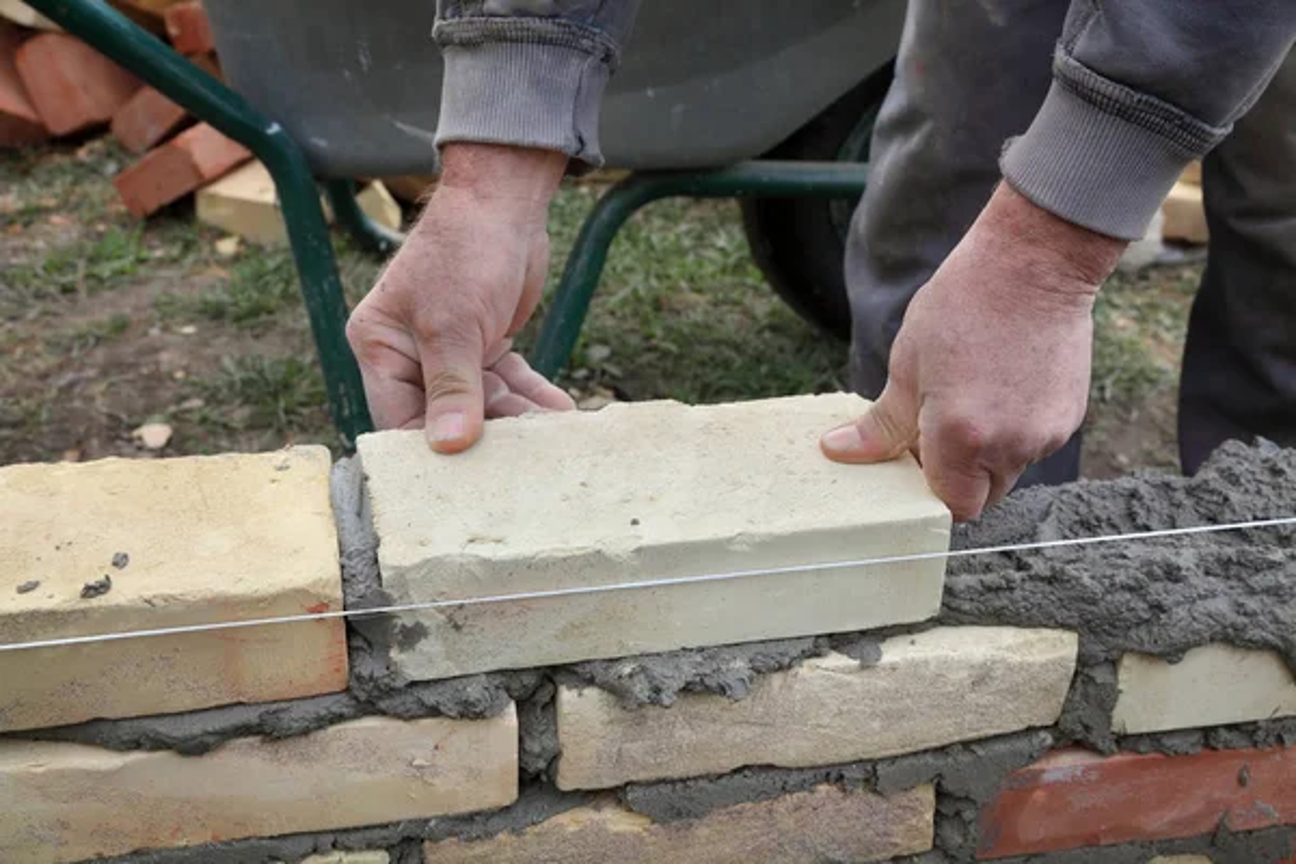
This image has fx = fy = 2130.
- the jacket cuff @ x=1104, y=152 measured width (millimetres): 87
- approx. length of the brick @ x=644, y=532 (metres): 0.232
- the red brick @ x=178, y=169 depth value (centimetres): 184.7
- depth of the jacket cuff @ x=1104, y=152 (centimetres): 83.0
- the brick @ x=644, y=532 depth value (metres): 0.858
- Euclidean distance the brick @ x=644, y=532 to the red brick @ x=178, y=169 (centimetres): 110.2
